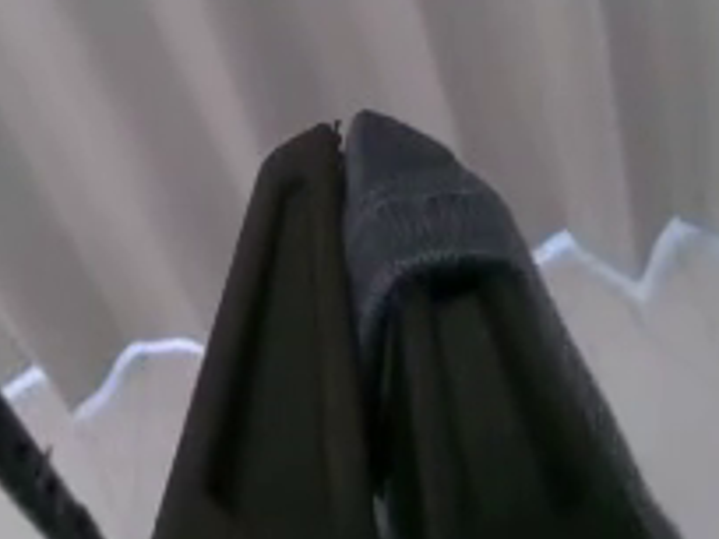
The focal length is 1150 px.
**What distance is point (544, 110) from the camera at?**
1.49 metres from the camera.

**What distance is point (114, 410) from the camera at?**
1.70 metres from the camera.

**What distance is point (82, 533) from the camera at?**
0.93 metres from the camera.

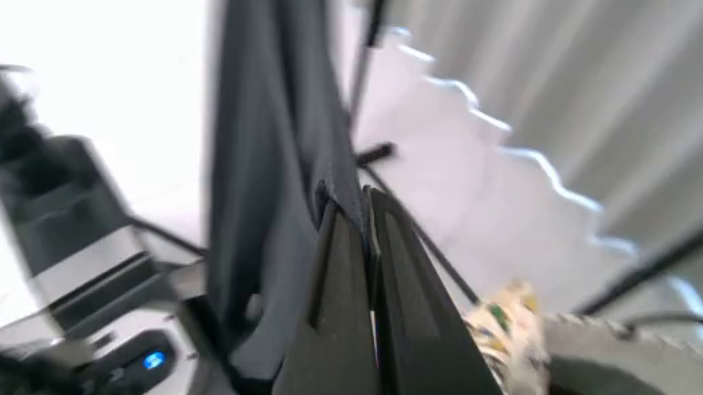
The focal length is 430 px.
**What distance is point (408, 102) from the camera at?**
1.64 metres from the camera.

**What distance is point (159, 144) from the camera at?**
1.33 metres from the camera.

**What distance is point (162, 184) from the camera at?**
1.24 metres from the camera.

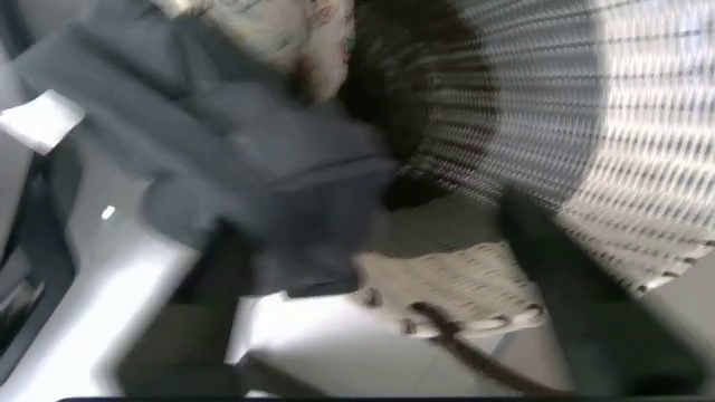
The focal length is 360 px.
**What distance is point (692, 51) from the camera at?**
0.34 metres from the camera.

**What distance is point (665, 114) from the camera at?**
0.38 metres from the camera.

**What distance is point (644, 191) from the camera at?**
0.40 metres from the camera.

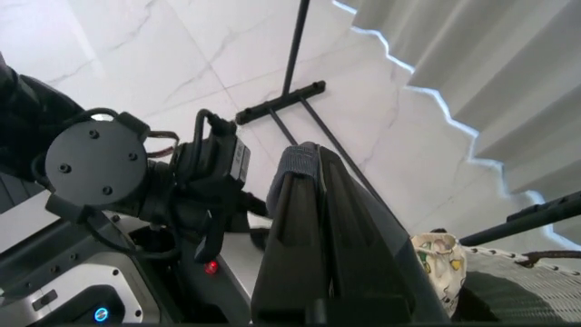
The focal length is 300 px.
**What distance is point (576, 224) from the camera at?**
1.01 metres from the camera.

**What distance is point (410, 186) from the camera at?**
1.10 metres from the camera.

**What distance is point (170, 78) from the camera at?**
1.14 metres from the camera.

